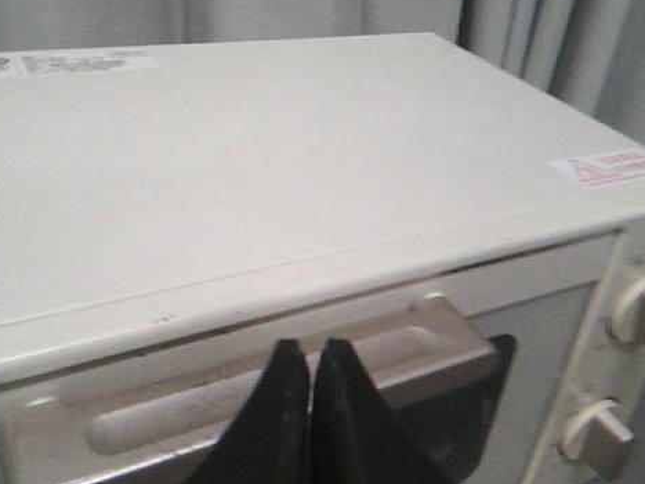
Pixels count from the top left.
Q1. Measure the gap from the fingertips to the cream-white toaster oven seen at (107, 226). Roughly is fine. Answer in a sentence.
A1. The straight-line distance between the gripper tips and the cream-white toaster oven seen at (107, 226) is 11 centimeters.

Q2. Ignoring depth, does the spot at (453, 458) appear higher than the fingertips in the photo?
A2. No.

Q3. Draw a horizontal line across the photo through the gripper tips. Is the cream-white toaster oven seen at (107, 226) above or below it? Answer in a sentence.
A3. The cream-white toaster oven seen at (107, 226) appears above the gripper tips in the photo.

